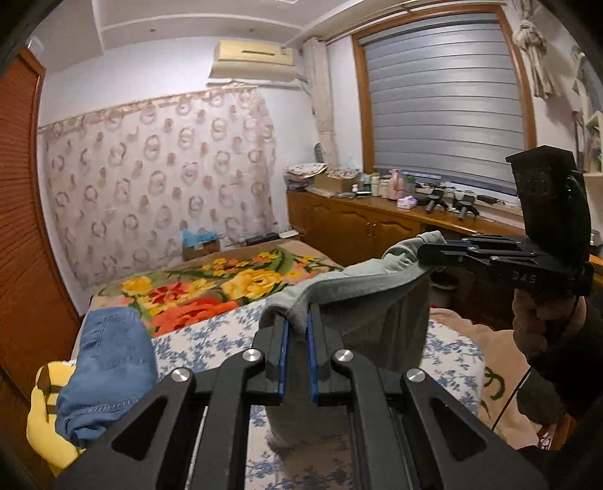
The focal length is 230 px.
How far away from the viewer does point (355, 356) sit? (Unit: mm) 76
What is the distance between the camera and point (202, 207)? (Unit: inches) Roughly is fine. 78
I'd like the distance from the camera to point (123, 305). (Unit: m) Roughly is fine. 0.94
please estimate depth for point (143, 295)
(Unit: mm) 1056
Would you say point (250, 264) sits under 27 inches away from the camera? no
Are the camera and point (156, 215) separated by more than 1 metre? yes
